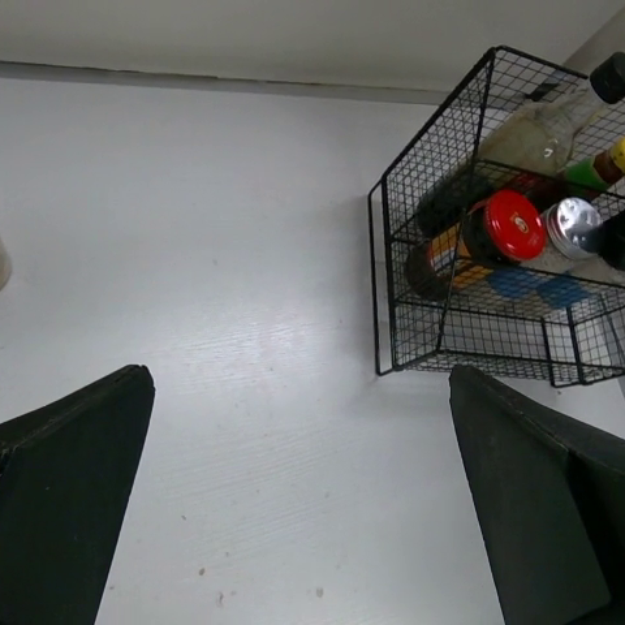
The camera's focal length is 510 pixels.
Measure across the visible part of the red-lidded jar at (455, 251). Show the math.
True size ≈ 13.9 cm
Edges: (406, 274), (538, 214)
Size in the image = sqrt((538 - 406)^2 + (274 - 214)^2) = 145 px
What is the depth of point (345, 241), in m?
0.58
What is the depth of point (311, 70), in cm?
62.7
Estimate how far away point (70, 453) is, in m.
0.10
